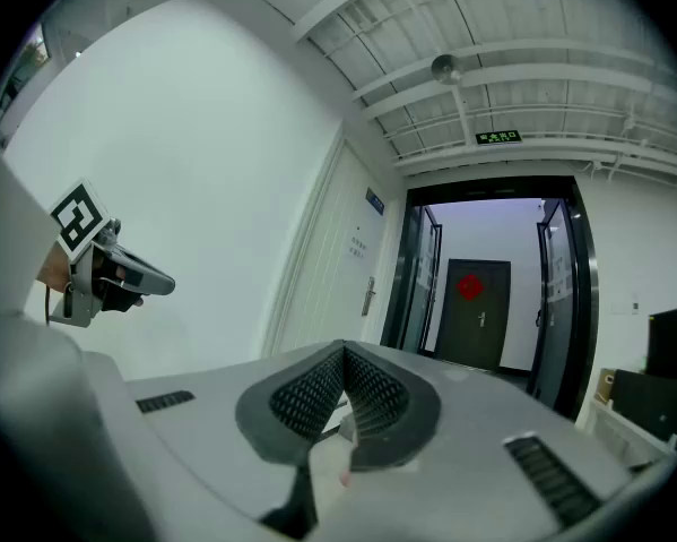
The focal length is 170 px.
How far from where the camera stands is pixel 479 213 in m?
3.451

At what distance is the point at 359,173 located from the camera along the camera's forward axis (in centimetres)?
127.3

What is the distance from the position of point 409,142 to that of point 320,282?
1779mm

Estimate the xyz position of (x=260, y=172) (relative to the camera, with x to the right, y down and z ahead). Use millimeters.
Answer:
(-374, -461, 698)

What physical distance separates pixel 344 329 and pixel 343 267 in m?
0.473

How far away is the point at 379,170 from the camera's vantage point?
1448 mm

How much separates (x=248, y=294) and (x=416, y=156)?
194.6 centimetres

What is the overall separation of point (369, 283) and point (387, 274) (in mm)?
232

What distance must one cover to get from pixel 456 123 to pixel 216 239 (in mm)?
2074

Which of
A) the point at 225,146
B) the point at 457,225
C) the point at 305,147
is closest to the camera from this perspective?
the point at 225,146

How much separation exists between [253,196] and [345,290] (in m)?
0.847

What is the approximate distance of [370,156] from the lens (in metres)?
1.335

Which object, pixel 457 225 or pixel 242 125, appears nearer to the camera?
pixel 242 125

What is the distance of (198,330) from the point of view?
0.570 meters

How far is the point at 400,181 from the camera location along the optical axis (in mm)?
1808

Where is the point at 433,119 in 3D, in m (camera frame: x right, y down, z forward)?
(0.888, -1.417, 1.127)

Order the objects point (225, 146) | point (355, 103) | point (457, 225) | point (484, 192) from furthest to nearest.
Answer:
point (457, 225) > point (484, 192) > point (355, 103) > point (225, 146)

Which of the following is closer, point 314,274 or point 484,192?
point 314,274

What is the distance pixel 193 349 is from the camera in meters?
0.552

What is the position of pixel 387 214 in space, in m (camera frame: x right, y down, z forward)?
(0.489, -0.569, 1.624)

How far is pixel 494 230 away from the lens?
3129 millimetres

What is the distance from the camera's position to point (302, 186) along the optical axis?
879 mm

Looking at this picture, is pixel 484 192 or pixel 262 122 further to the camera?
pixel 484 192
